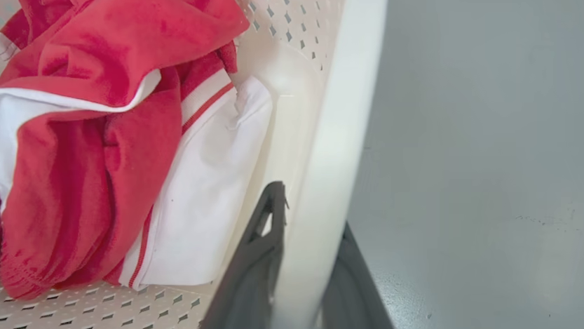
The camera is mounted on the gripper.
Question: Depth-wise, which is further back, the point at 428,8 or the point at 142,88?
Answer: the point at 428,8

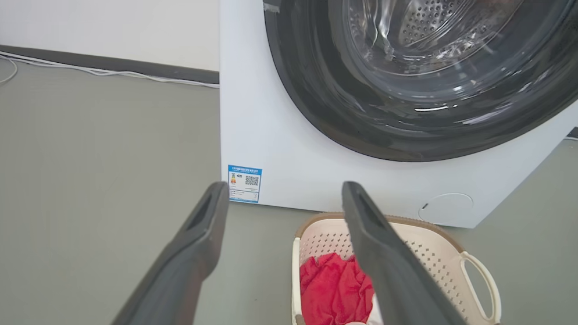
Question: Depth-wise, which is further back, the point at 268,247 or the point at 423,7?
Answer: the point at 268,247

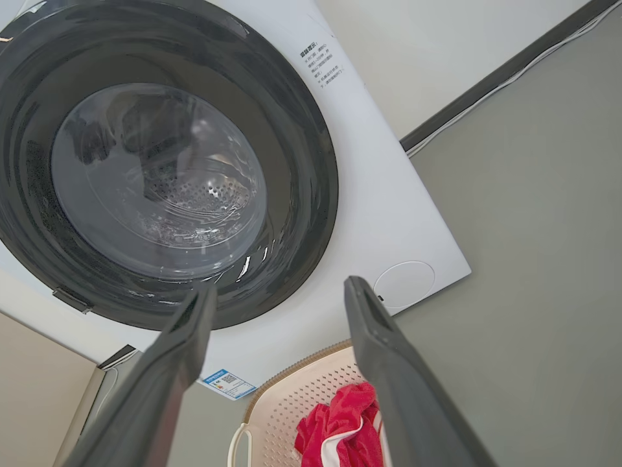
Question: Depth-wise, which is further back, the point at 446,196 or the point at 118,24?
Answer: the point at 446,196

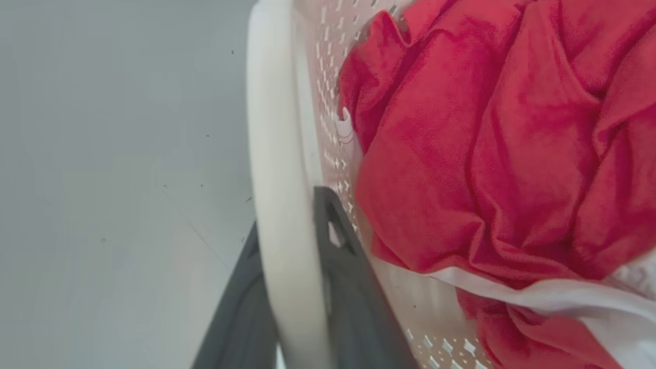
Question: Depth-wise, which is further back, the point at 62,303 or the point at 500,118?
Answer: the point at 62,303

